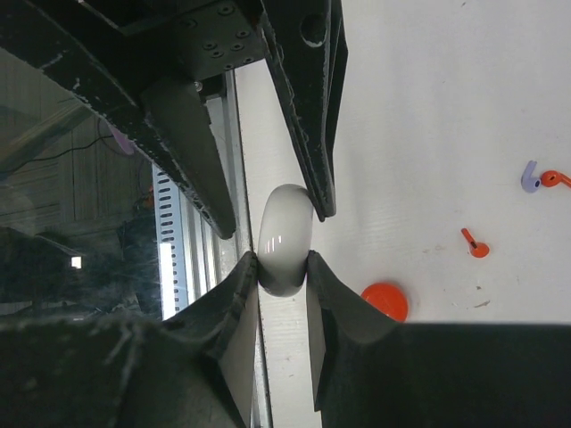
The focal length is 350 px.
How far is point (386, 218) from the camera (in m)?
0.374
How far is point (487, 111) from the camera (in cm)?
35.8
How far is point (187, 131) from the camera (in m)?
0.141
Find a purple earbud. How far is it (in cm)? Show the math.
Pixel: (530, 183)
Edges: (530, 160), (530, 193)
Apparent span = 193 - 160 = 33 px
True span: about 3.3 cm
Depth = focal length * true span / apparent span = 350 * 3.3 / 33 = 35.0 cm
